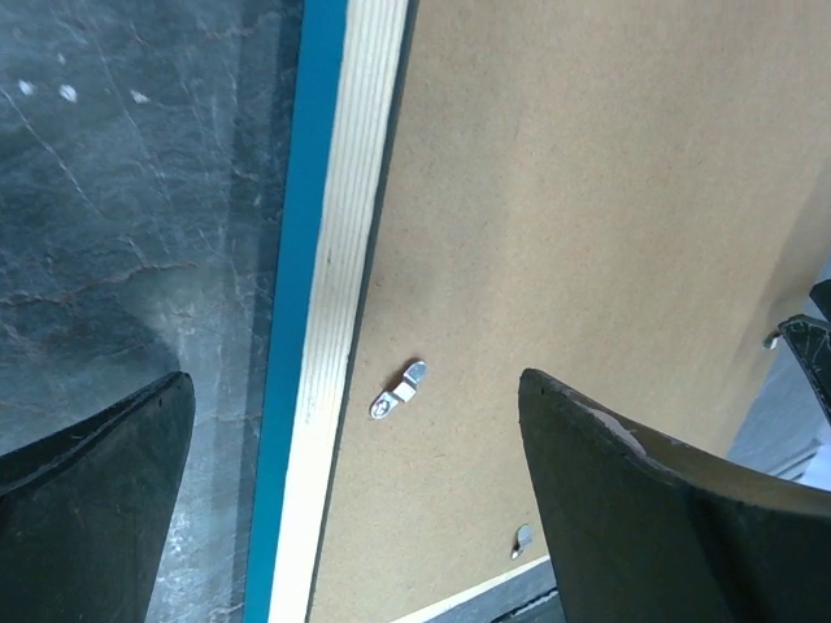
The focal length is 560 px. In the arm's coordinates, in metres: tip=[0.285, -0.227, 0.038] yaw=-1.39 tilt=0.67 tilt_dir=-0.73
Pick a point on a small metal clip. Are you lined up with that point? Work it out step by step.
Small metal clip: at (399, 395)
Where the gripper would land if it went straight down: (332, 363)
Gap right in the image ≈ 0.025 m
Gap up in the image ≈ -0.021 m
Image right, in the arm's axes = (cos(yaw), sin(yaw)) = (cos(-1.39), sin(-1.39)) = (0.180, -0.984)
Image up, in the arm's axes = (-sin(yaw), cos(yaw)) = (0.984, 0.180)
Move = gap right · image right + gap up · image up = 0.025 · (0.180, -0.984) + (-0.021) · (0.984, 0.180) = (-0.016, -0.028) m
Goal = tip + move = (0.285, -0.227) + (-0.016, -0.028) = (0.269, -0.255) m
Distance to move = √((-0.016)² + (-0.028)²) = 0.032 m
Lined up (within 0.02 m)? 0.032 ≥ 0.02, so no
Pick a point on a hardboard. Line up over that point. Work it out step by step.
Hardboard: at (640, 142)
Where the gripper would land if it went straight down: (332, 363)
Gap right in the image ≈ 0.121 m
Gap up in the image ≈ 0.048 m
Image right, in the arm's axes = (cos(yaw), sin(yaw)) = (cos(-1.39), sin(-1.39)) = (0.180, -0.984)
Image up, in the arm's axes = (-sin(yaw), cos(yaw)) = (0.984, 0.180)
Move = gap right · image right + gap up · image up = 0.121 · (0.180, -0.984) + 0.048 · (0.984, 0.180) = (0.069, -0.110) m
Goal = tip + move = (0.285, -0.227) + (0.069, -0.110) = (0.354, -0.337) m
Distance to move = √(0.069² + (-0.110)²) = 0.130 m
Lined up before moving (within 0.02 m)? 0.130 ≥ 0.02, so no
